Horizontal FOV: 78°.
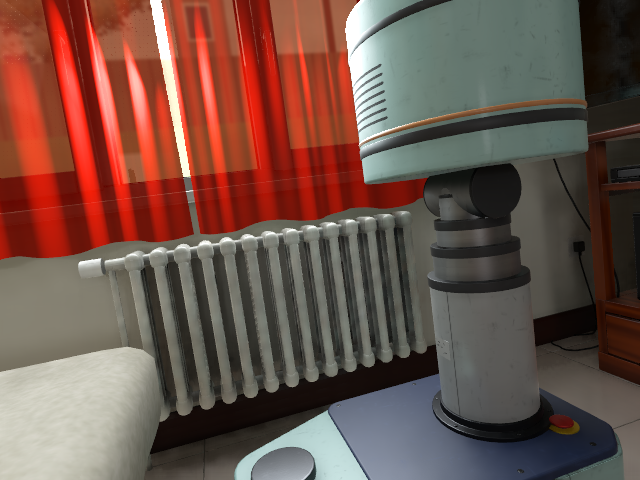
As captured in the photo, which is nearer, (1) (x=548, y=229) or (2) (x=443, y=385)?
(2) (x=443, y=385)

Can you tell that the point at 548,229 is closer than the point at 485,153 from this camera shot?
No

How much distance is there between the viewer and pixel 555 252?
148.5 centimetres

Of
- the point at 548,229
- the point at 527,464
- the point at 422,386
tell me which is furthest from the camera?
the point at 548,229

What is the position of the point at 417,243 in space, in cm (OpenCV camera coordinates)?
(32.8, 1.2, 132.6)

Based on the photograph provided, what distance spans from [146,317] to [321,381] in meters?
0.570

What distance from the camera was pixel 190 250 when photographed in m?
1.038

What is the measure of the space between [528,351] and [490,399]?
97mm

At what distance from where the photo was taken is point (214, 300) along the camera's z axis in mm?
1023

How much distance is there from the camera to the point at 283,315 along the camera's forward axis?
1.074 meters

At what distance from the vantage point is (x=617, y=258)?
157.1 centimetres

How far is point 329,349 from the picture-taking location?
3.661 ft

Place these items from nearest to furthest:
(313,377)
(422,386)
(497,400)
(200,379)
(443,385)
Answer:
(497,400)
(443,385)
(422,386)
(200,379)
(313,377)

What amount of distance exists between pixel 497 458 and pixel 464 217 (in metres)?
0.359

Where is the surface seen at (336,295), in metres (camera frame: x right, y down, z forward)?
(0.048, 0.163, 1.157)

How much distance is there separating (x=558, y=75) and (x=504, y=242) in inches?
9.57

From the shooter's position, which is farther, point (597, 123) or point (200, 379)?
point (597, 123)

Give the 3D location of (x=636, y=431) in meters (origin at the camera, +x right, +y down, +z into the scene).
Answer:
(0.755, 0.457, 0.940)

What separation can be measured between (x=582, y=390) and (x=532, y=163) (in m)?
0.772

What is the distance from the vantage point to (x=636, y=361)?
3.687 ft

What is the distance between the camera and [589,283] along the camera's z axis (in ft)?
5.049

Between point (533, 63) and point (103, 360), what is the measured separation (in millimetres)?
734

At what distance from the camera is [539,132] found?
1.611ft
